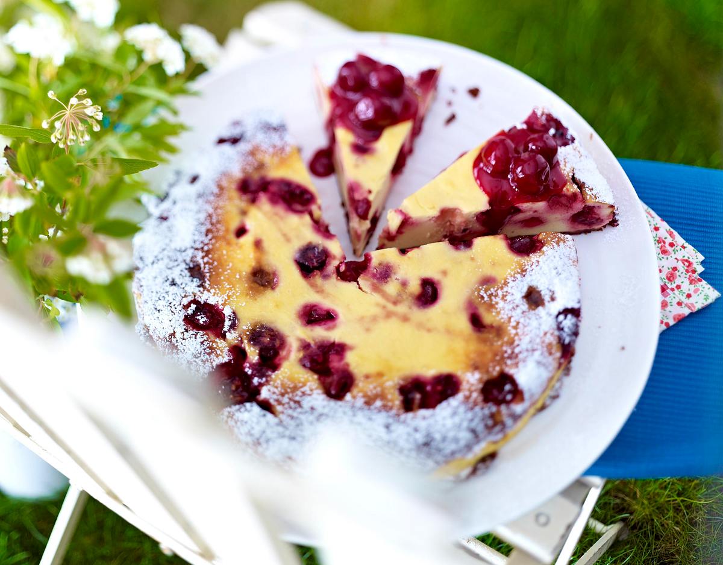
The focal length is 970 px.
Of the cherry compote topping at (520, 167) and the green leaf at (122, 164), the camera is farther from the cherry compote topping.
The actual distance between the green leaf at (122, 164) and the cherry compote topping at (520, 167) is close to 8.9 in.
The estimated width of the round white platter is 11.1 in.
In reality, the cherry compote topping at (520, 167) is 2.0 in wide.
The longest visible dimension of the cherry compote topping at (520, 167) is 3.0 in.
